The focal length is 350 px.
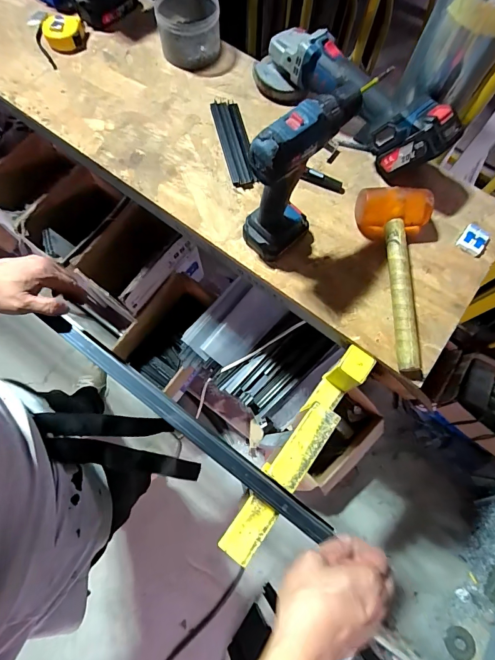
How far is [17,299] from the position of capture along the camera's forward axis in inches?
17.01

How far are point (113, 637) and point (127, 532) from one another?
30.6cm

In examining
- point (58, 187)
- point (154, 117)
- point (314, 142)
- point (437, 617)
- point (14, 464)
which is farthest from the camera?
point (437, 617)

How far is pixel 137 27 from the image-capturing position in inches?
28.37

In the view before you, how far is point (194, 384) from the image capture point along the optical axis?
49.62 inches

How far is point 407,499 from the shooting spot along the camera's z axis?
4.420ft

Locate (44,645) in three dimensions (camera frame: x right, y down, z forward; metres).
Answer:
(-0.657, 1.020, 1.121)

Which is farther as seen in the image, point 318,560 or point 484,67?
point 484,67

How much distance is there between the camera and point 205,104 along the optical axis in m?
0.643

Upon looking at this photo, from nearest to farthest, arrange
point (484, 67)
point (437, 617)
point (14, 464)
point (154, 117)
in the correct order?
point (14, 464)
point (484, 67)
point (154, 117)
point (437, 617)

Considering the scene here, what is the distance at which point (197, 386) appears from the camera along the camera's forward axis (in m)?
1.266

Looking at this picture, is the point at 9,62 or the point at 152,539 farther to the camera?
the point at 152,539

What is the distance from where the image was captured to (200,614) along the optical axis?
1164mm

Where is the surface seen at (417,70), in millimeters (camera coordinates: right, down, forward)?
(262, -400, 535)

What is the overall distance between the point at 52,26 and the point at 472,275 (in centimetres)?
89.5

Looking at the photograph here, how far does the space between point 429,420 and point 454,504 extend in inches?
12.63

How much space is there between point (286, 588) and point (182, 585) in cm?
113.4

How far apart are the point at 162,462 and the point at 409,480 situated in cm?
118.2

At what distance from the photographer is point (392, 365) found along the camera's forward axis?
1.655 ft

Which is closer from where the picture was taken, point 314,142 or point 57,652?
point 314,142

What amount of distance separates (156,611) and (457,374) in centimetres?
133.2

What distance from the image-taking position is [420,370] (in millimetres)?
498

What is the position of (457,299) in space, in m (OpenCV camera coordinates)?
(0.327, -0.048, 0.540)
